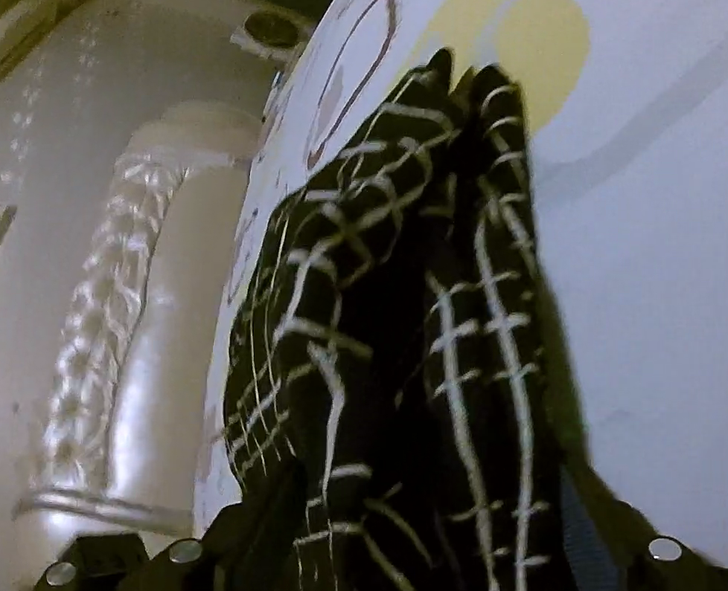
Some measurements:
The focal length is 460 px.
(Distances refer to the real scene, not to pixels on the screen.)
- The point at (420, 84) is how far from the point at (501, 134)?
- 4 cm
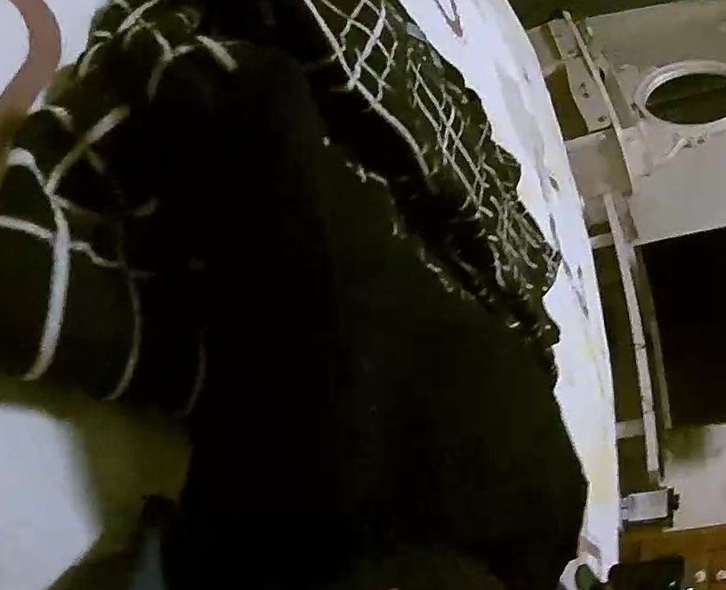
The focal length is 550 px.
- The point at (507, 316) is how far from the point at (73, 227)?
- 30 cm
